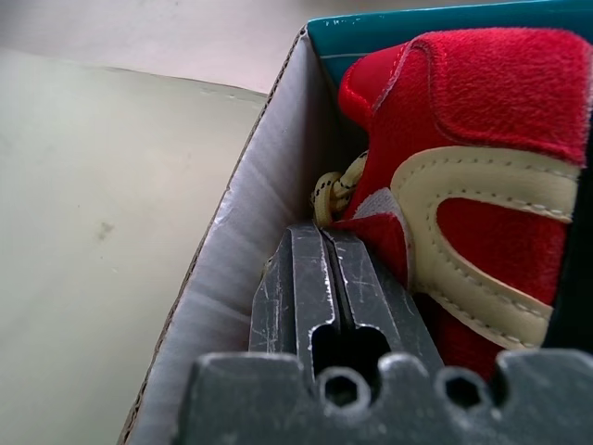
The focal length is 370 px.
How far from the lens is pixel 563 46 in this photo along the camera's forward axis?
6.2 centimetres

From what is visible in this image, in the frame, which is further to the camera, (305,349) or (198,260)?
(198,260)

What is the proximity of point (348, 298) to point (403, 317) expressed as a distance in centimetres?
1.0

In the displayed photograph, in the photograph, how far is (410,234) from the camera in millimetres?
74

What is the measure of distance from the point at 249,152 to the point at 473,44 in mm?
59

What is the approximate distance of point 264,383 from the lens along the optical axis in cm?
4.8

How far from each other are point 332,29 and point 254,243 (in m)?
0.076

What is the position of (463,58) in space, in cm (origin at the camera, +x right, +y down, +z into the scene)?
(3.4, -3.2, 7.2)

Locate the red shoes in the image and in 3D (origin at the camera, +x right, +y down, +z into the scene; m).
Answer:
(482, 185), at (0.035, -0.007, 0.068)

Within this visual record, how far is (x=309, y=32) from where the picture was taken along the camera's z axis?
0.122m

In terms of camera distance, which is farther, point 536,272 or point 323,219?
point 323,219

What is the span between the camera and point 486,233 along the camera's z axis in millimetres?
68

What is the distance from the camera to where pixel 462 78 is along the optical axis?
71mm

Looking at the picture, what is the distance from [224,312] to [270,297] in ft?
0.124

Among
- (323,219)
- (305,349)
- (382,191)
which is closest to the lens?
(305,349)

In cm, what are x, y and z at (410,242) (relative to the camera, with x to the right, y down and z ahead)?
(2.3, 0.4, 7.4)

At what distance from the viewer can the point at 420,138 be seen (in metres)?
0.077

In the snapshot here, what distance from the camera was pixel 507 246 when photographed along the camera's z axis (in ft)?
0.217
